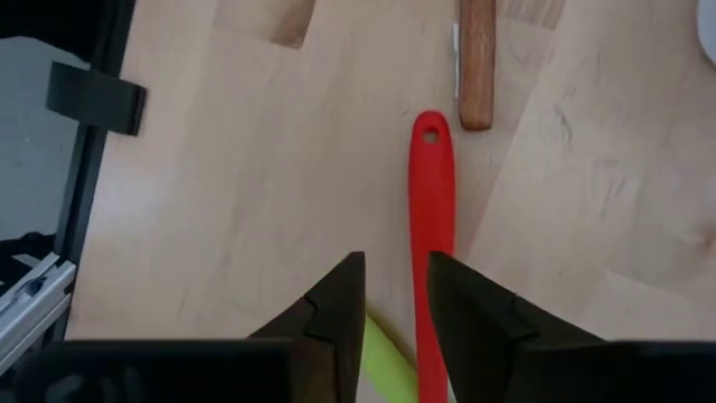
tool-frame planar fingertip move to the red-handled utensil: 0.7 inches right / 0.2 inches up
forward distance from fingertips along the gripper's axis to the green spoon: 0.8 inches
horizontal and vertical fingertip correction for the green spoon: 0.0 inches left / 2.0 inches down
